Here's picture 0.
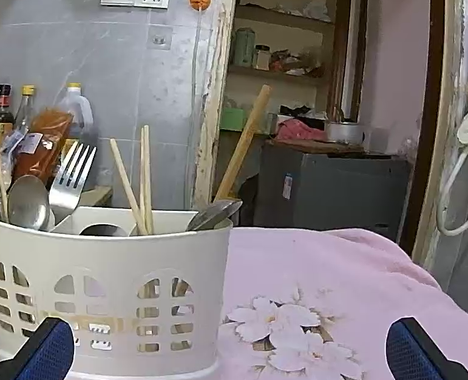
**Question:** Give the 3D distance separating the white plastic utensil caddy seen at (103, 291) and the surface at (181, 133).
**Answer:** 73.0cm

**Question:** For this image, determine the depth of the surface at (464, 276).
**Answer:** 100.0cm

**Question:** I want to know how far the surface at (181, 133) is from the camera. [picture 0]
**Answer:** 91.1cm

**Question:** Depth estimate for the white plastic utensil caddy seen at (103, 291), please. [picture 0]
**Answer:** 21.1cm

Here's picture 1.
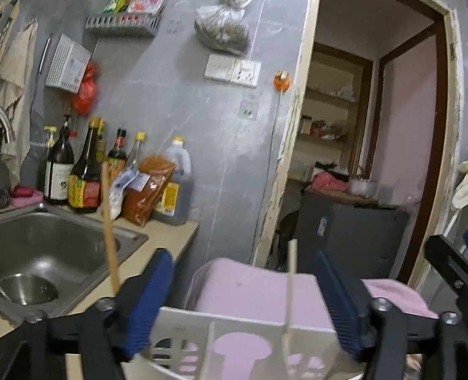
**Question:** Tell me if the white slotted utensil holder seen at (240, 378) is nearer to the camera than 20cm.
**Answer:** No

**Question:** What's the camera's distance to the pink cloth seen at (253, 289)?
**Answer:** 45.0cm

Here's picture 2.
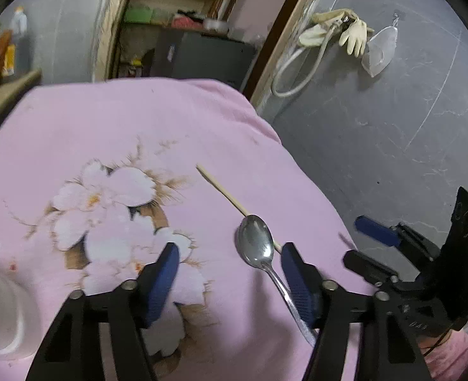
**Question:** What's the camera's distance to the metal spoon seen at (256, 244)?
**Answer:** 15.4cm

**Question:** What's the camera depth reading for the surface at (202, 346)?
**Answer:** 9.4cm

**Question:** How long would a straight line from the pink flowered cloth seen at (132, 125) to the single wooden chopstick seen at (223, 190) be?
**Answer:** 14.8cm

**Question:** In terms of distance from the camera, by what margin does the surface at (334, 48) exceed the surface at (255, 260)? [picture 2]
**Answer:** 44.6cm

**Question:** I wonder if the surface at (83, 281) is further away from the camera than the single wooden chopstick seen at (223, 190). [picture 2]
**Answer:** No

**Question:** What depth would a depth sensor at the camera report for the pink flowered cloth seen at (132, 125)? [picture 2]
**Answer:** 21.8cm

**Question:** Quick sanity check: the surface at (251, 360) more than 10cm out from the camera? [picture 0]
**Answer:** Yes

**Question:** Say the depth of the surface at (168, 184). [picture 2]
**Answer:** 18.1cm

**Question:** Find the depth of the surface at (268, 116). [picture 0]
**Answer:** 219.2cm

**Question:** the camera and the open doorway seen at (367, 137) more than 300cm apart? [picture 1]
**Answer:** No

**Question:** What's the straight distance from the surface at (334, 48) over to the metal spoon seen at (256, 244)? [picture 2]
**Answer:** 90.4cm

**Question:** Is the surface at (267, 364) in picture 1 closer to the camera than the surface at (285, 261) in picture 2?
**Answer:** No

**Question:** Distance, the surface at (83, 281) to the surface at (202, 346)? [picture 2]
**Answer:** 8.9cm

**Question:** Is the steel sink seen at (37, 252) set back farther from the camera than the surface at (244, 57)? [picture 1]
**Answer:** No

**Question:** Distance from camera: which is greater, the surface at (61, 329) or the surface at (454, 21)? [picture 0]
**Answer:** The surface at (454, 21)

